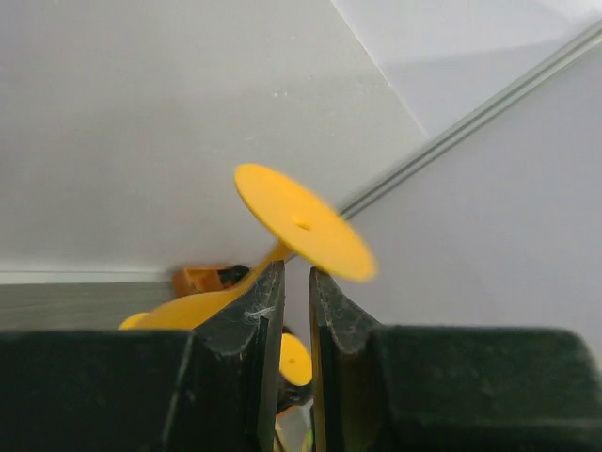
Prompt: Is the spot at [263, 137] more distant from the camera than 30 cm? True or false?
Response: True.

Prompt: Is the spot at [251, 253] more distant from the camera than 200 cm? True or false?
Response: False.

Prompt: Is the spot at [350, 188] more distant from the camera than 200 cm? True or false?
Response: False.

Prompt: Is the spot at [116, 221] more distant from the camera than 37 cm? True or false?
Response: True.

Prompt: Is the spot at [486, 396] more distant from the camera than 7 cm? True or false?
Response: False.

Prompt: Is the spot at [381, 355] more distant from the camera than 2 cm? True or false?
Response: True.

